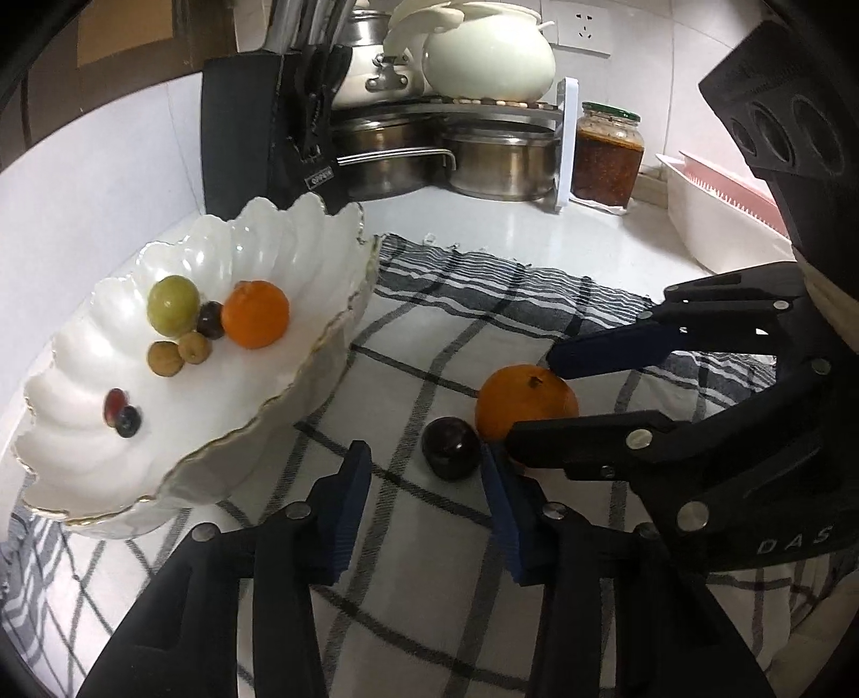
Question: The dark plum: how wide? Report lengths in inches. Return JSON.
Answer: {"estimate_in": 0.9}

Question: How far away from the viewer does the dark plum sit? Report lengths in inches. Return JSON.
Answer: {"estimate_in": 5.1}

